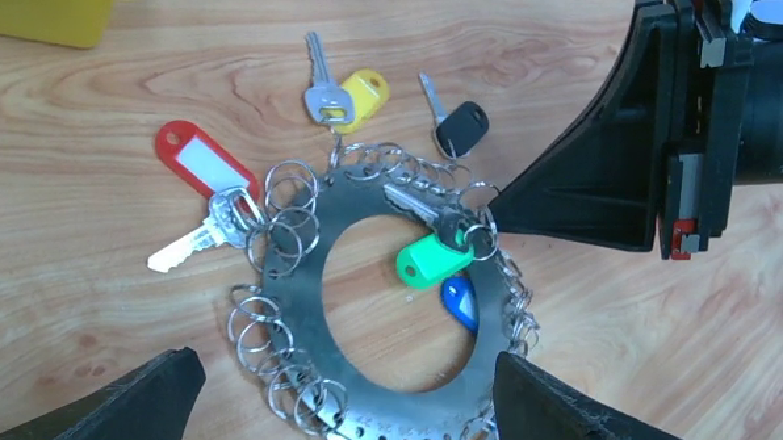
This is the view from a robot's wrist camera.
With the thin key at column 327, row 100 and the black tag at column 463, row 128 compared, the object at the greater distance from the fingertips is the black tag.
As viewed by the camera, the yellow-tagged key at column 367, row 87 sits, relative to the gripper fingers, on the right.
